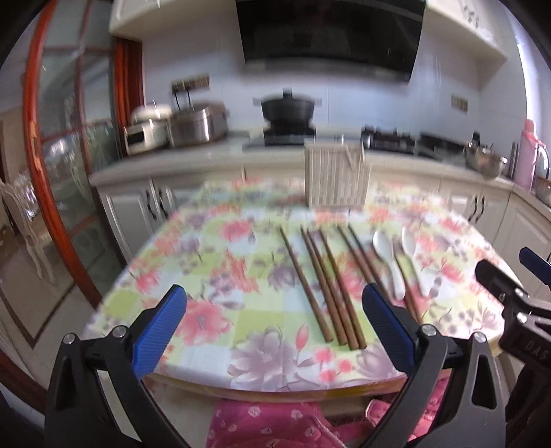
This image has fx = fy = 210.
From the look of it, pixel 287,244 is three hundred seventy-five millimetres from the camera.
Ranking pixel 263,265 and pixel 320,197 by depth, the farther comes out as pixel 320,197.
A string stretched from pixel 128,309 to pixel 287,244 would measure two hundred eighty-nine millimetres.
